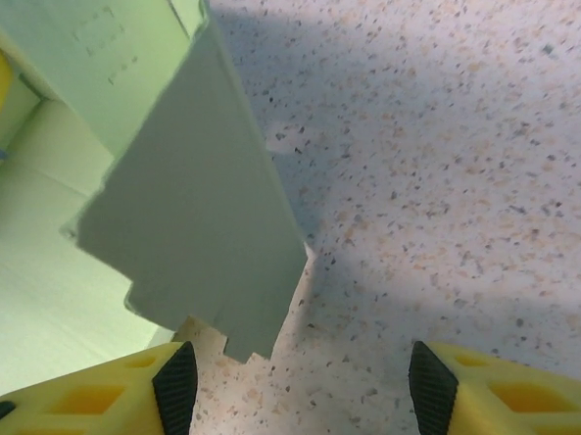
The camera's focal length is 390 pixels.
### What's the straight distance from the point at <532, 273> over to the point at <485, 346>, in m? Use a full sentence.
In the real scene, the point at <532, 273> and the point at <485, 346> are separated by 0.028 m, point to point.

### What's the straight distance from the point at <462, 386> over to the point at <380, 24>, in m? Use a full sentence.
In the real scene, the point at <462, 386> and the point at <380, 24> are separated by 0.161 m, point to point.

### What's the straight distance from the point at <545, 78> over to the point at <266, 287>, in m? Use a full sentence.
In the real scene, the point at <545, 78> and the point at <266, 287> are separated by 0.130 m, point to point.

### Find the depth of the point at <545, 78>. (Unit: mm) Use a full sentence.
The camera sees the point at <545, 78> at a depth of 142 mm.

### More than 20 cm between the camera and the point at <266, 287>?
No

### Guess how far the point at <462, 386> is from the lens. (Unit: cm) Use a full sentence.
The point at <462, 386> appears at a camera distance of 6.6 cm.

